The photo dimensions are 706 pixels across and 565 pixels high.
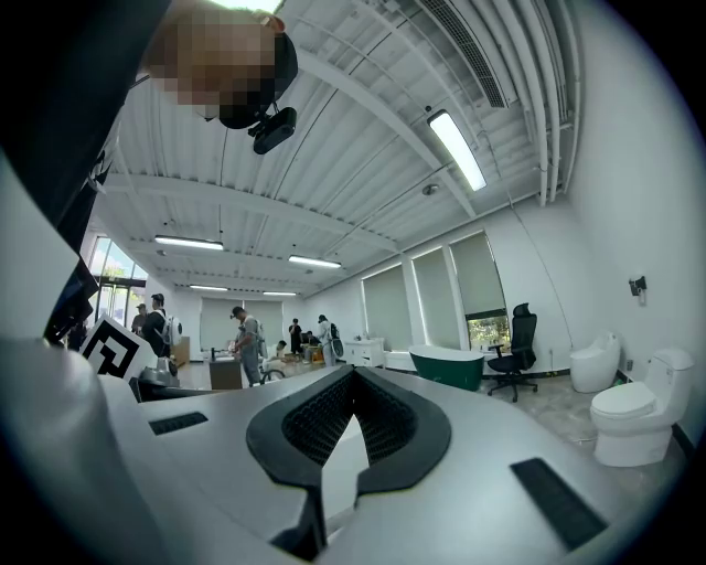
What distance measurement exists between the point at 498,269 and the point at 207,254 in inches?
219.19

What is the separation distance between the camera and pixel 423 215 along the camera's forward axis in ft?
8.58

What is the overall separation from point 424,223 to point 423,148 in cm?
172.8

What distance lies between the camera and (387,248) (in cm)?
332.7

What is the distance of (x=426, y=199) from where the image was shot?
2215 millimetres

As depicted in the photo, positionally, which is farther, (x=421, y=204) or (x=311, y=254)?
(x=311, y=254)

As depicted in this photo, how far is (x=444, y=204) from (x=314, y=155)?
2027 millimetres

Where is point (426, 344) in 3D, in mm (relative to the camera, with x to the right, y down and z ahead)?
(1439, 1220, 3097)

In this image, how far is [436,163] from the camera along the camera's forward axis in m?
1.42

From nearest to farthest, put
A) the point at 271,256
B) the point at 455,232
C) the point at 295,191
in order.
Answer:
1. the point at 295,191
2. the point at 455,232
3. the point at 271,256

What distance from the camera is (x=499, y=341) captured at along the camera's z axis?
2.14 meters

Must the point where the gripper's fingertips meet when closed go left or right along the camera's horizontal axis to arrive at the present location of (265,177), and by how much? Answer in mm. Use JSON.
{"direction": "left", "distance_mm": 1027}

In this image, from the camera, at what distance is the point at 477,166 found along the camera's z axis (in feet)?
4.14

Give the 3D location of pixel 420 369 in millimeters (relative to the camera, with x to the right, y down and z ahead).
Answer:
(1052, 1353, 2390)

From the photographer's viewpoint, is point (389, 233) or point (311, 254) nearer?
point (389, 233)

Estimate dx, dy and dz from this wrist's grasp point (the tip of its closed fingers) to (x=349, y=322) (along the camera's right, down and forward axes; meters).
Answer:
(-0.161, 1.109, 4.828)

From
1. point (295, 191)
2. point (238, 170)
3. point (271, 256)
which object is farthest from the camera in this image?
point (271, 256)

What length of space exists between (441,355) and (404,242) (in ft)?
7.54

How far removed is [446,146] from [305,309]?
19.797 ft

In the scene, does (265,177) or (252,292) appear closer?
(265,177)

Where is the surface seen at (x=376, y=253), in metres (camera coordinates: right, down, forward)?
(0.534, -0.753, 3.989)

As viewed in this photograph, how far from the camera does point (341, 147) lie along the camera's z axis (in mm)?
1398

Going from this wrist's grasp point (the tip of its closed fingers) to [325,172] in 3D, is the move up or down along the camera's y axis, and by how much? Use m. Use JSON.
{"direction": "up", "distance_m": 1.340}

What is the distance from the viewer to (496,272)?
2.26m

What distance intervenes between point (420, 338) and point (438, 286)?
1109 millimetres

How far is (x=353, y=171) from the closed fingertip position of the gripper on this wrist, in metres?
2.11

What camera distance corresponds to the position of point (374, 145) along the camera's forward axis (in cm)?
139.2
